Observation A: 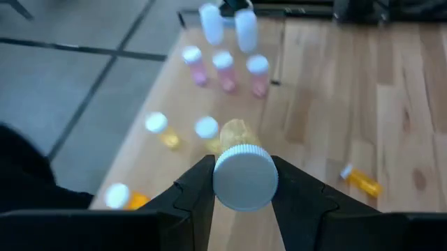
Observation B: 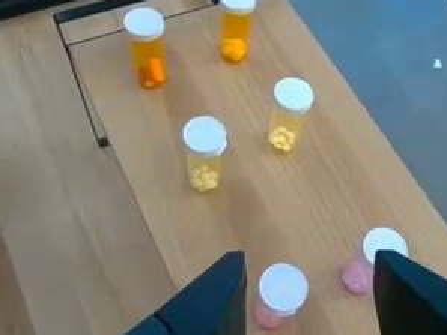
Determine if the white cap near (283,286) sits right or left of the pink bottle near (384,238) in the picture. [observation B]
left
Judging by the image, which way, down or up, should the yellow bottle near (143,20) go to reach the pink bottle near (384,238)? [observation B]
down
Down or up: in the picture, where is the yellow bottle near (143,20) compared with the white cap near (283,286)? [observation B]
up
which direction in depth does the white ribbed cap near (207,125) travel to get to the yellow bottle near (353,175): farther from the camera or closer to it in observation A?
farther
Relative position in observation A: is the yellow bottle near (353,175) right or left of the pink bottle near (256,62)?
right
